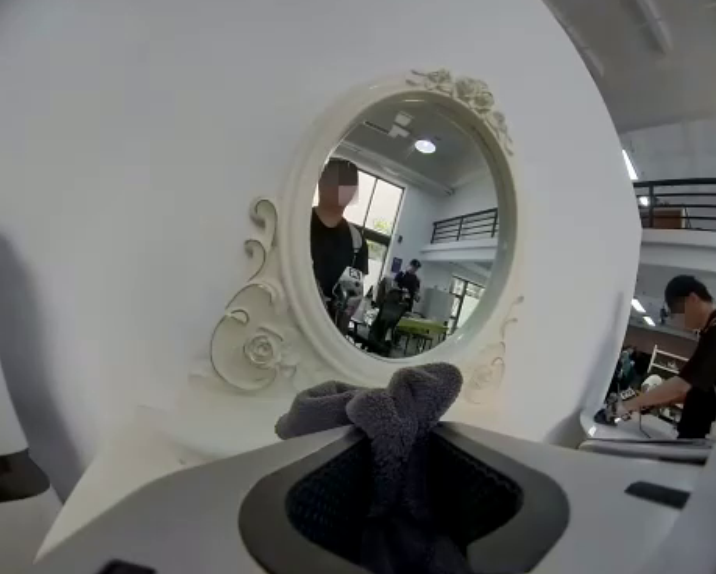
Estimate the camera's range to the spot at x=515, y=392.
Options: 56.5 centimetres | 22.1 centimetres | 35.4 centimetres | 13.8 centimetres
56.5 centimetres

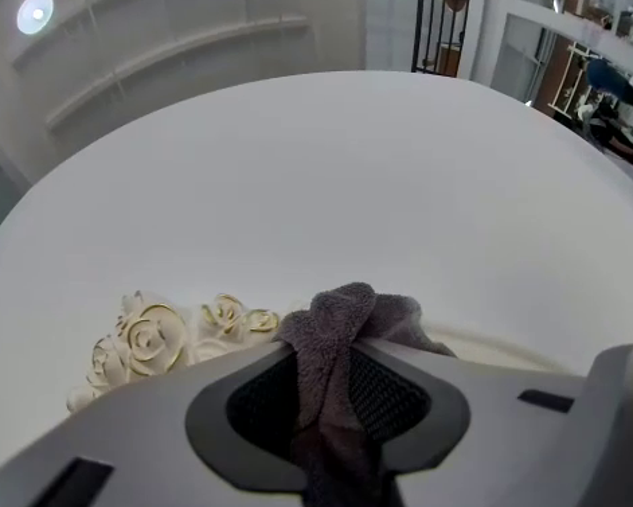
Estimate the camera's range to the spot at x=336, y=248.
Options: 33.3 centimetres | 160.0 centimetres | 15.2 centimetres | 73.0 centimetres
15.2 centimetres

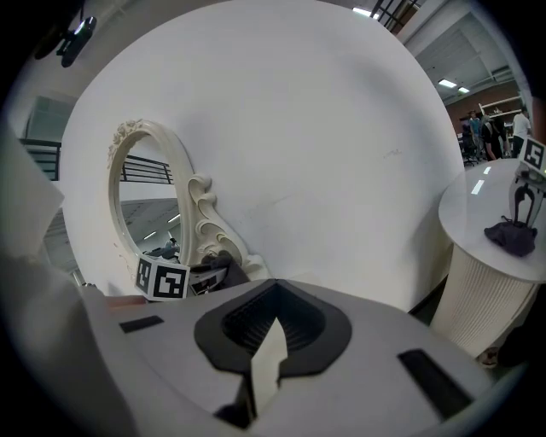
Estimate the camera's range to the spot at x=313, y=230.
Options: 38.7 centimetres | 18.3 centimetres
38.7 centimetres

